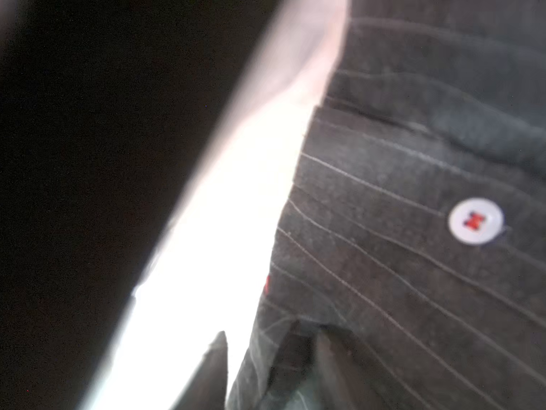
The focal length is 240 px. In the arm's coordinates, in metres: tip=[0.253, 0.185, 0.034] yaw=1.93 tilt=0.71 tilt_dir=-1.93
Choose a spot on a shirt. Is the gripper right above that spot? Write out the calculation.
Shirt: pixel (443, 297)
Spot straight below the gripper: (269, 349)
Offset right in the image ≈ 0.055 m
Offset up in the image ≈ 0.028 m
Image right, in the arm's axes = (cos(yaw), sin(yaw)) = (cos(1.93), sin(1.93)) = (-0.352, 0.936)
Image up, in the arm's axes = (-sin(yaw), cos(yaw)) = (-0.936, -0.352)
Move = offset right × image right + offset up × image up = 0.055 × (-0.352, 0.936) + 0.028 × (-0.936, -0.352) = (-0.046, 0.042) m
Goal = tip + move = (0.253, 0.185) + (-0.046, 0.042) = (0.207, 0.227) m
Length of the move = √((-0.046)² + 0.042²) = 0.062 m
Lined up (within 0.02 m)? 0.062 ≥ 0.02, so no
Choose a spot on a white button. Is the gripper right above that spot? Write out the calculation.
White button: pixel (476, 221)
Spot straight below the gripper: (269, 349)
Offset right in the image ≈ 0.062 m
Offset up in the image ≈ 0.049 m
Image right, in the arm's axes = (cos(yaw), sin(yaw)) = (cos(1.93), sin(1.93)) = (-0.352, 0.936)
Image up, in the arm's axes = (-sin(yaw), cos(yaw)) = (-0.936, -0.352)
Move = offset right × image right + offset up × image up = 0.062 × (-0.352, 0.936) + 0.049 × (-0.936, -0.352) = (-0.068, 0.041) m
Goal = tip + move = (0.253, 0.185) + (-0.068, 0.041) = (0.185, 0.226) m
Length of the move = √((-0.068)² + 0.041²) = 0.079 m
Lined up (within 0.02 m)? 0.079 ≥ 0.02, so no
